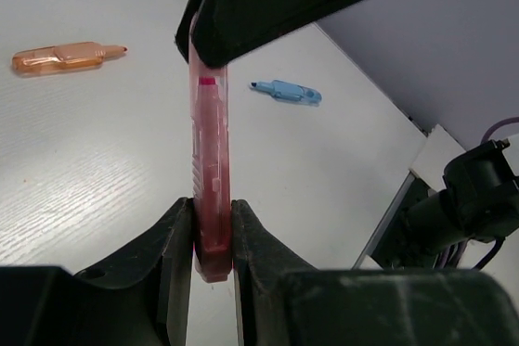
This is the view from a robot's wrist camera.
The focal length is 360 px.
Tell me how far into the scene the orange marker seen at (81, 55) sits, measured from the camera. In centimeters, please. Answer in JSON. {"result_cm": 36.2}
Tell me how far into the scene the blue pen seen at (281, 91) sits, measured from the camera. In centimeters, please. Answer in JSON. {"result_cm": 48.3}
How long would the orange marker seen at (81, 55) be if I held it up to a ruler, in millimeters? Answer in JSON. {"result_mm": 113}
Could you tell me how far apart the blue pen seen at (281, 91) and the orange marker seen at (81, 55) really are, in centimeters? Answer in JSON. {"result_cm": 25.0}
